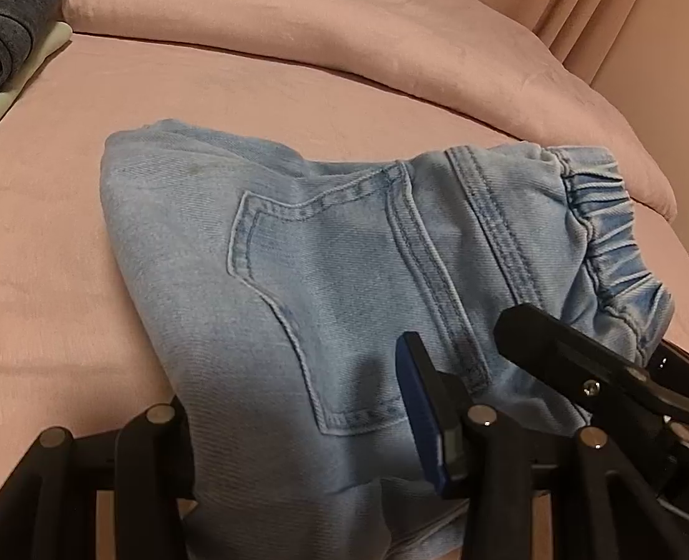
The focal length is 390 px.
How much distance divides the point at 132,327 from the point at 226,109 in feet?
0.689

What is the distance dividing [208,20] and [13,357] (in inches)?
14.31

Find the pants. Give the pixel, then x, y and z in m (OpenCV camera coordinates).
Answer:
(329,286), at (-0.006, 0.003, 0.148)

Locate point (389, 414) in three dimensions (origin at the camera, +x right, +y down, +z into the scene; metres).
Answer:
(0.017, 0.049, 0.135)

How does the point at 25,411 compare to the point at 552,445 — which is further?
the point at 25,411

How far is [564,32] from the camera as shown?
1.041 meters

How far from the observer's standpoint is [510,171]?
0.152 m

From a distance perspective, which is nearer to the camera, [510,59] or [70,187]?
[70,187]

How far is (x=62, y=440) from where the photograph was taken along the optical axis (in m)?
0.062

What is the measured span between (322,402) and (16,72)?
0.343 metres

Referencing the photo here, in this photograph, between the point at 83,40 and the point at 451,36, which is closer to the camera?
the point at 83,40

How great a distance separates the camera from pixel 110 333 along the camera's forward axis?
15.3 centimetres

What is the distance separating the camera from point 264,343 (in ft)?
0.384

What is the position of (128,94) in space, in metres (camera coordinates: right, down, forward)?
(-0.179, -0.151, 0.260)

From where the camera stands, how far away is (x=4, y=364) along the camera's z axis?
0.121m

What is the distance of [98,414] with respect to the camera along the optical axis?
0.132 meters

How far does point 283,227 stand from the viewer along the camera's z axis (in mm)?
152

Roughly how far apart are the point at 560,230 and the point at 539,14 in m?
1.346
